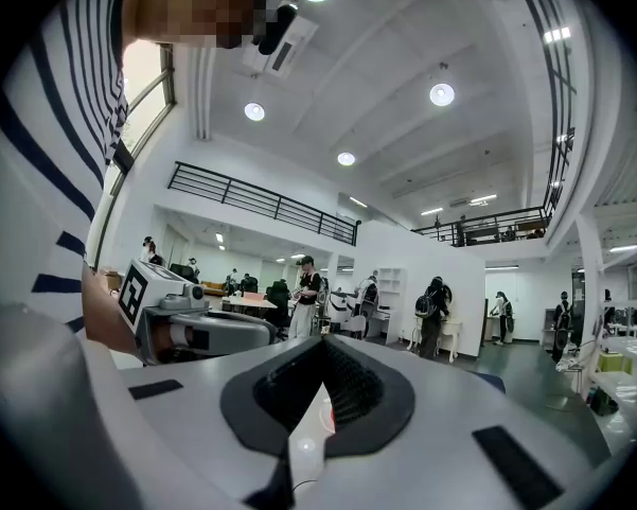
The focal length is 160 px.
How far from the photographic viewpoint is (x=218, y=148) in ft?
11.98

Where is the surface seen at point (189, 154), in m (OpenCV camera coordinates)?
(-3.503, -2.700, 3.226)

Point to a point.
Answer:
(324,340)

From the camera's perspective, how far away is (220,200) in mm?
3672

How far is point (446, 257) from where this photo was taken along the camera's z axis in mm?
2949

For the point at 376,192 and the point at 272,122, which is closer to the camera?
the point at 272,122

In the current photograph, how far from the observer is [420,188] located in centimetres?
562.9

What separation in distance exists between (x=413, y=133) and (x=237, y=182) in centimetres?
534.1

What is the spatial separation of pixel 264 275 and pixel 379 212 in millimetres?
6127

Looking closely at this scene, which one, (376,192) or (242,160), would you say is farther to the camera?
(376,192)

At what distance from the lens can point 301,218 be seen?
15.833 feet

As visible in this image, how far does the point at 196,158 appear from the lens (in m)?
3.34

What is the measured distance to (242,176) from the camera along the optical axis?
397.4 cm

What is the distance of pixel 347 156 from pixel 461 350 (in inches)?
211.02

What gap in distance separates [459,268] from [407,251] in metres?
1.31

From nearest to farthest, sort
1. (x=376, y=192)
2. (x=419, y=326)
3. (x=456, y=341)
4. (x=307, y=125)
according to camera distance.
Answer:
1. (x=456, y=341)
2. (x=419, y=326)
3. (x=307, y=125)
4. (x=376, y=192)

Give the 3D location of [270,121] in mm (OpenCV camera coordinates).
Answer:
(-1501, -4117, 4008)

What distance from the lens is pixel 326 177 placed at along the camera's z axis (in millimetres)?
5259
